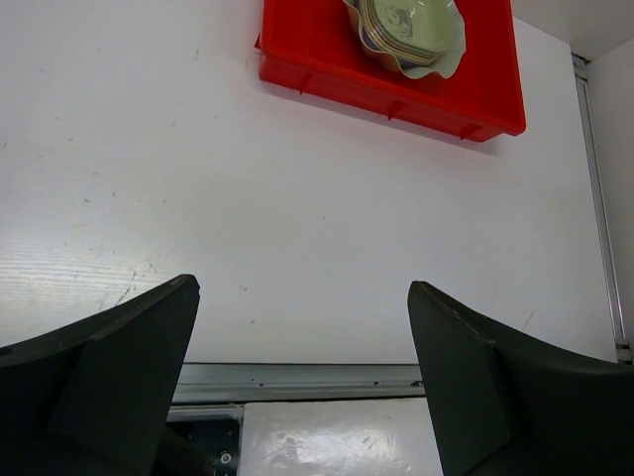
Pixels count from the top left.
depth to point [194, 358] (mm) ... 417
point [315, 399] depth from viewpoint (mm) ... 469
closer to viewer point [600, 306] vs point [502, 328] ... point [502, 328]
